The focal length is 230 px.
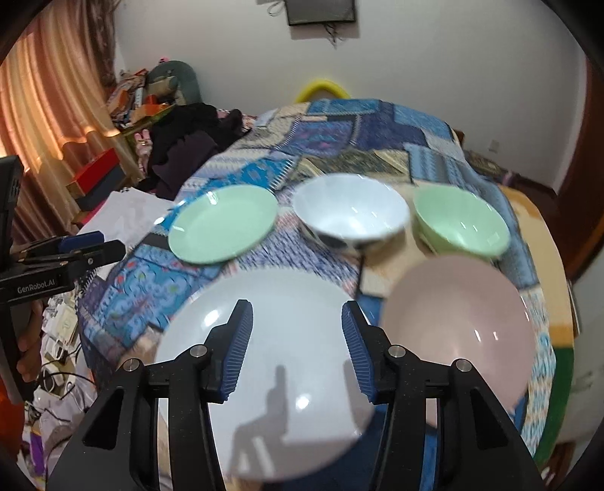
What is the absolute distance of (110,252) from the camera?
0.185 metres

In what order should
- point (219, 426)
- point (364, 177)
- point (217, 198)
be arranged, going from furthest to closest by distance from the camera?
1. point (217, 198)
2. point (364, 177)
3. point (219, 426)

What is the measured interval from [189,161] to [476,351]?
76.1 centimetres

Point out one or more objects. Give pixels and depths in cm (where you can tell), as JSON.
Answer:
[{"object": "green bowl", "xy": [461, 223], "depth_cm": 27.3}, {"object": "curtain", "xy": [49, 94]}, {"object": "pink bowl", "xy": [457, 329], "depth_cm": 17.3}, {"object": "large white plate", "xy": [272, 340], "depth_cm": 19.7}, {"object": "green plate", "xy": [223, 223], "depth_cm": 35.2}]

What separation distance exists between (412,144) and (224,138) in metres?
0.589

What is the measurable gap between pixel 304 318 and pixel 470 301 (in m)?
0.161

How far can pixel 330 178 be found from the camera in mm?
315

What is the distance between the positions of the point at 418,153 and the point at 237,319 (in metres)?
0.505

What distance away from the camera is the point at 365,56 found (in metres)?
0.952

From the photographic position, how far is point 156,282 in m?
0.283

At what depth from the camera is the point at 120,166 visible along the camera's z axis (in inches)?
32.66

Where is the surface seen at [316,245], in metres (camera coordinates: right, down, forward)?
(0.025, -0.006, 0.267)

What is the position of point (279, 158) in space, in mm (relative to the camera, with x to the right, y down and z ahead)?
(-33, -198, 474)

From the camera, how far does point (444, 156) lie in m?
0.419

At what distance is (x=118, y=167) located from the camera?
2.682ft

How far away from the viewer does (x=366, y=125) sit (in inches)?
22.51

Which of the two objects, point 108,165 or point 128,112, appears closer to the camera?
point 108,165

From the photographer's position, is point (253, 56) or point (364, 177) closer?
point (364, 177)
